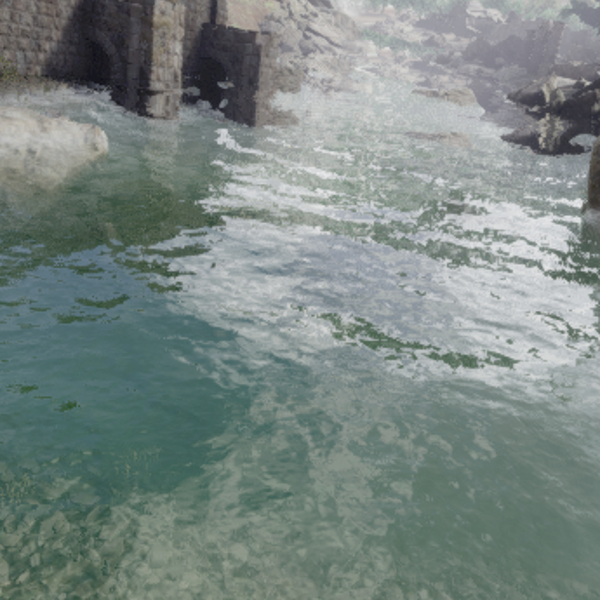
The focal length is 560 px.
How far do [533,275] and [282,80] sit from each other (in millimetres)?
23387

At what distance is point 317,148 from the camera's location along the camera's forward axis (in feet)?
78.0

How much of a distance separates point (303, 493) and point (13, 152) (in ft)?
30.9

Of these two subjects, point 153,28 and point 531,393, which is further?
point 153,28

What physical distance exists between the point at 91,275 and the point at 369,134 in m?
22.0

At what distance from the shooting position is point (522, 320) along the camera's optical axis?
36.2 feet

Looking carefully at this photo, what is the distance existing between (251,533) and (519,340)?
6901 mm

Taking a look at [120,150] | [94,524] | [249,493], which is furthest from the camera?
[120,150]

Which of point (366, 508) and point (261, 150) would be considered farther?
point (261, 150)

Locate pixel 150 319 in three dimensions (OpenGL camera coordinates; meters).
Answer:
(-2.30, -0.30, -8.27)

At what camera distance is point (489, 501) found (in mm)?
6212

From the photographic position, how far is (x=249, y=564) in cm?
478

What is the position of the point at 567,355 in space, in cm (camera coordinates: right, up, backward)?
(453, -98, -994)

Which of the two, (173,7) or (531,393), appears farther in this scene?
(173,7)

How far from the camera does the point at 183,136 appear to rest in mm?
17368

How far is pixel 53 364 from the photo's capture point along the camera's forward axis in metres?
6.71

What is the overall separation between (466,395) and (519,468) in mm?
1540

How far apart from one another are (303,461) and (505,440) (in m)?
2.80

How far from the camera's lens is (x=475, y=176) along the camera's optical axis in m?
24.3

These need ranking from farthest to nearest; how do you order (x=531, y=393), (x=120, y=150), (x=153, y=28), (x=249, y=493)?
1. (x=153, y=28)
2. (x=120, y=150)
3. (x=531, y=393)
4. (x=249, y=493)

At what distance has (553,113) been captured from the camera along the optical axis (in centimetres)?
3479

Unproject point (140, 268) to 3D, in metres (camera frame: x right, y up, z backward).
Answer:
(-2.87, 0.54, -9.69)

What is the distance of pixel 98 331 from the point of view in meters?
7.62
